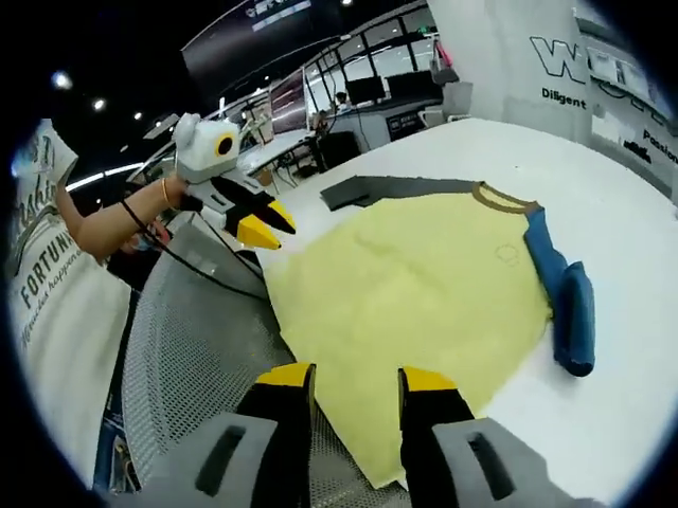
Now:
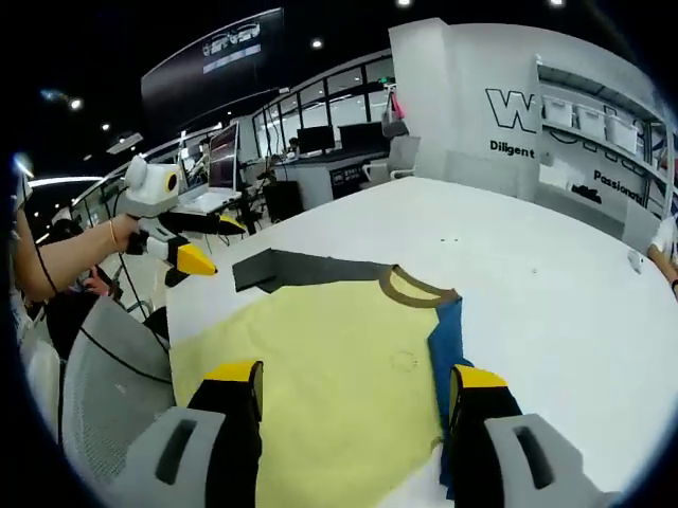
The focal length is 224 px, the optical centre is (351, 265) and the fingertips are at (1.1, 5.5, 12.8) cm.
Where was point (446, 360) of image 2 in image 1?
[542, 252]
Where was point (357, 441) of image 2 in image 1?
[481, 319]
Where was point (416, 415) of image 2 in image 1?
[526, 296]
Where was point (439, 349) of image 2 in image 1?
[534, 244]
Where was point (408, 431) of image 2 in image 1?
[521, 309]
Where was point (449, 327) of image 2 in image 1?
[538, 228]
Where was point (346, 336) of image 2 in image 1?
[453, 233]
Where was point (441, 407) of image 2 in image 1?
[545, 289]
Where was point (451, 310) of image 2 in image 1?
[537, 217]
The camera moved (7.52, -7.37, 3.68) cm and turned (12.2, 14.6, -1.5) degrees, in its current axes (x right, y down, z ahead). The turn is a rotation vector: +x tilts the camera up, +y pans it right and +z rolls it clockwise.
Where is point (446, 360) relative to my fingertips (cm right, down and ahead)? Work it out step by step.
Same point in image 1: (542, 252)
Lens distortion: too large to triangulate
Depth by eye: about 23.5 cm
Right of the camera: about 11.4 cm
Down from the camera: about 11.5 cm
From the fingertips = (right, down, depth) - fingertips = (11.4, 11.5, 23.5) - (1.1, 5.5, 12.8) = (10.3, 6.0, 10.7) cm
Is that point where the fingertips would close? no
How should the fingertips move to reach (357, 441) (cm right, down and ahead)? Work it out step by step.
Same point in image 1: (481, 319)
Lens distortion: too large to triangulate
Depth by eye: about 17.3 cm
Right of the camera: about 0.6 cm
Down from the camera: about 17.8 cm
From the fingertips = (right, down, depth) - fingertips = (0.6, 17.8, 17.3) - (1.1, 5.5, 12.8) = (-0.5, 12.3, 4.5) cm
Is that point where the fingertips would close? no
